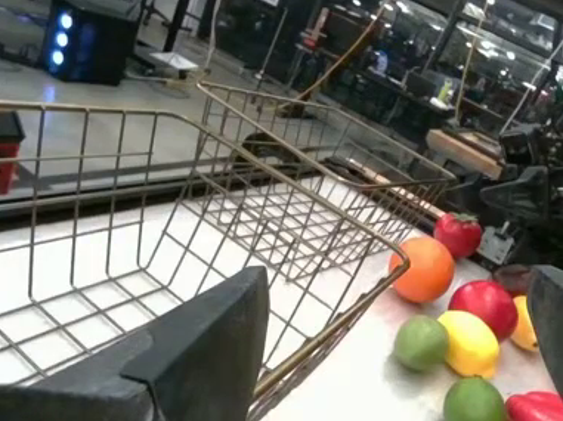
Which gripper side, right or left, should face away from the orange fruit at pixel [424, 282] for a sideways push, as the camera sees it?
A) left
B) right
A
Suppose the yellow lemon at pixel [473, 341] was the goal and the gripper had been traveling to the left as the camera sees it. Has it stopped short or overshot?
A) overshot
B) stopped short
A
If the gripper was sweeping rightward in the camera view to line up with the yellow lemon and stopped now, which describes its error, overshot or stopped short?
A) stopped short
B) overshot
A
